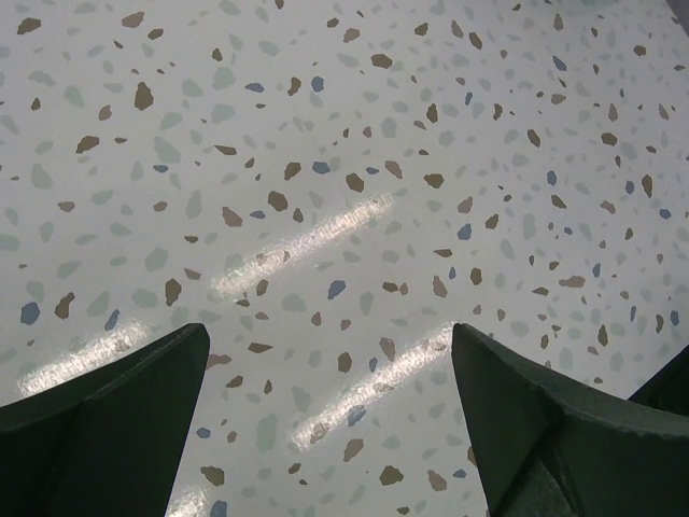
Operator: How far does the camera sit from the surface at (205, 226)?
Robot: around 335 millimeters
Operator: What's the distance from my viewpoint to the surface at (321, 413)?
Robot: around 331 millimeters
Operator: What distance is the surface at (262, 307) from the camera at?
Robot: around 335 millimeters
Operator: Range to the surface at (382, 159)?
Robot: around 385 millimeters
